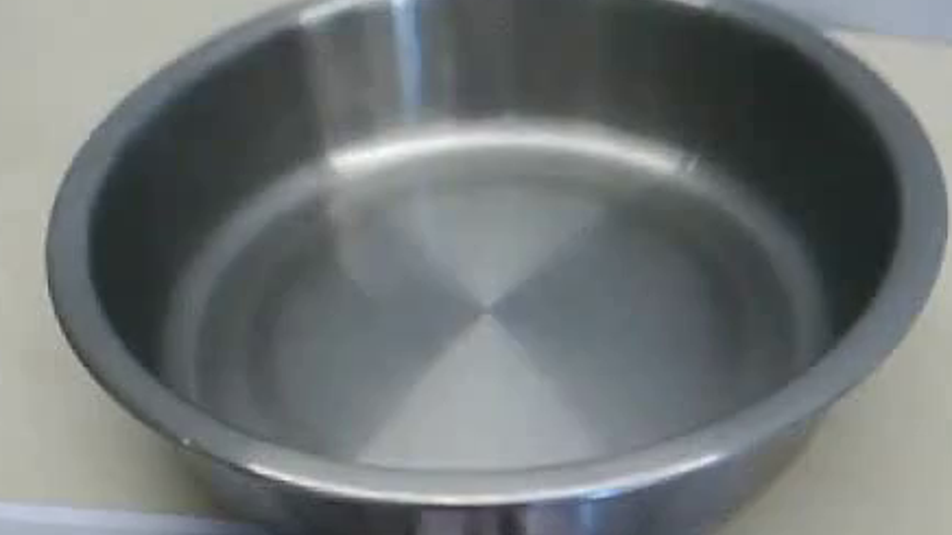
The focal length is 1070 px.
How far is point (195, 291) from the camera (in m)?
0.263
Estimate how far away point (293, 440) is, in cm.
23.5
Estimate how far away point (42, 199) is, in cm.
30.5
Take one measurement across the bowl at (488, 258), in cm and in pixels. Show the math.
Physical span ~ 16.6 cm
Edges: (46, 262), (929, 291)
Span in pixels = sqrt((929 - 46)**2 + (291 - 262)**2) = 883 px
